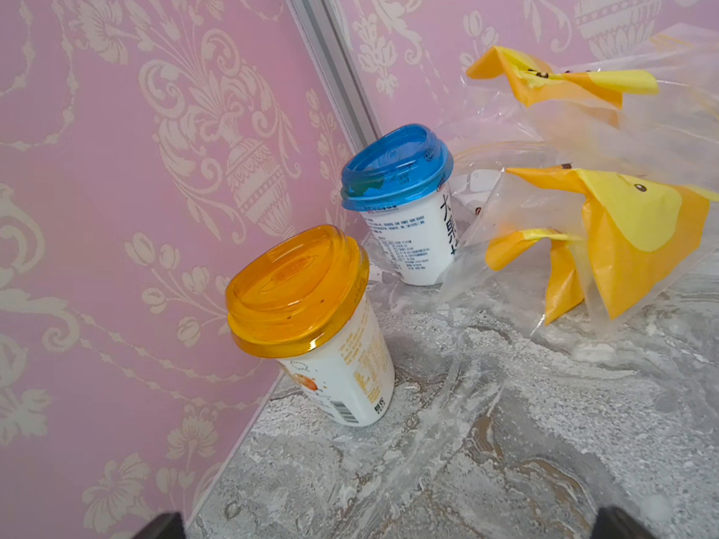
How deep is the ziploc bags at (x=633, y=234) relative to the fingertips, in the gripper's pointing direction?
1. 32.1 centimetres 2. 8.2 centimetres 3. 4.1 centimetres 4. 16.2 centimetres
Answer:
4
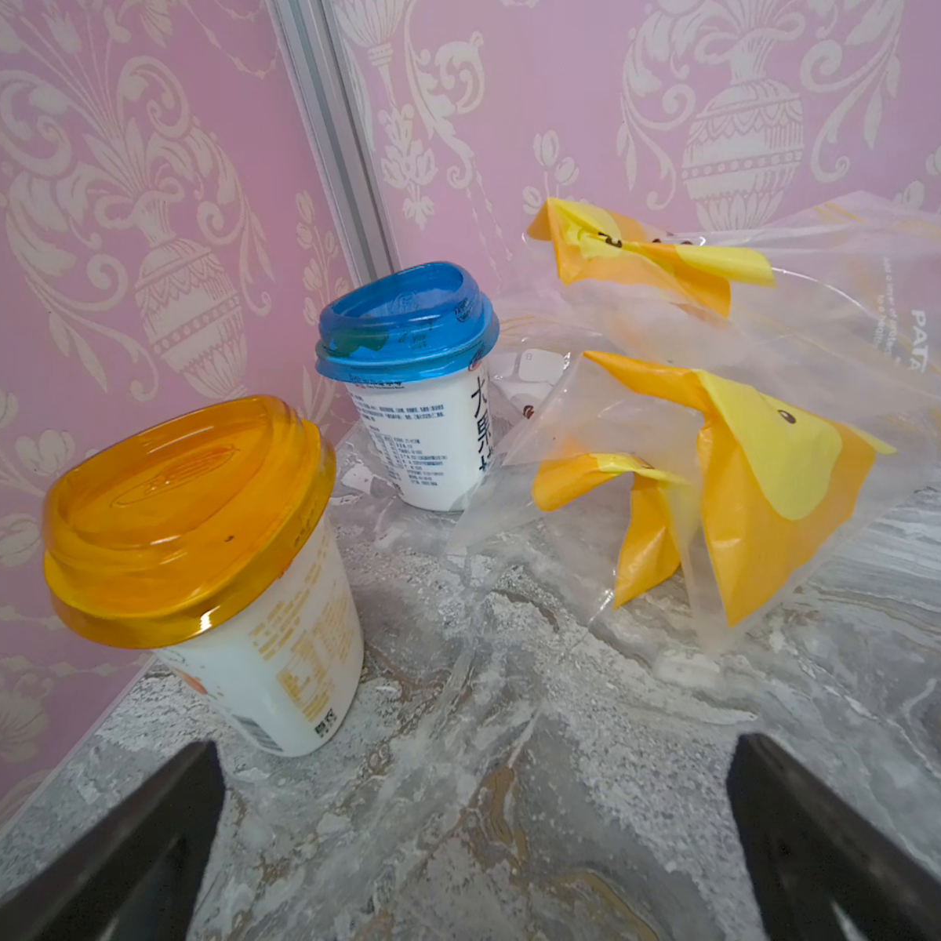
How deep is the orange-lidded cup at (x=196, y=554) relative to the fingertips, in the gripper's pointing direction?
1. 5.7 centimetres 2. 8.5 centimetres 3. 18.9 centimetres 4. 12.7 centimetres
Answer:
1
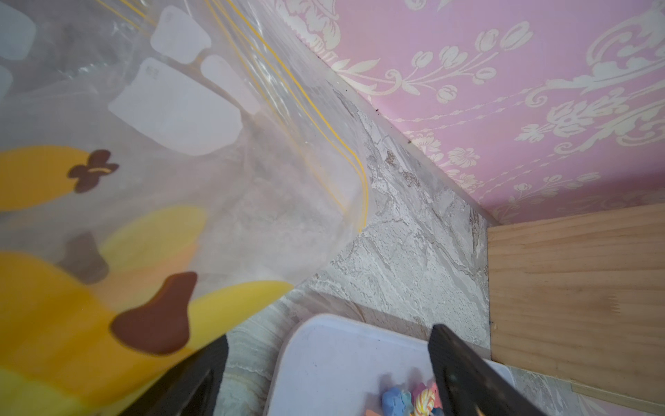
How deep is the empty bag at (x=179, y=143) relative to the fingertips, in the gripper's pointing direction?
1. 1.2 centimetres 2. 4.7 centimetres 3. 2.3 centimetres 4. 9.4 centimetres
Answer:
4
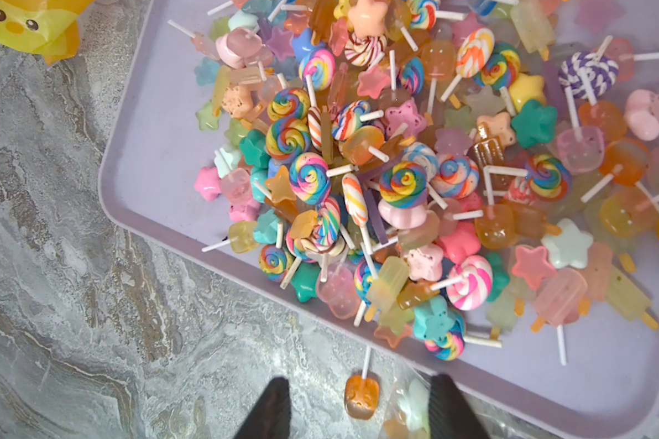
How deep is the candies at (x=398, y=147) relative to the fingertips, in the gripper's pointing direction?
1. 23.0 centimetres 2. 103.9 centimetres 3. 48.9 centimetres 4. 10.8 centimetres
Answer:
4
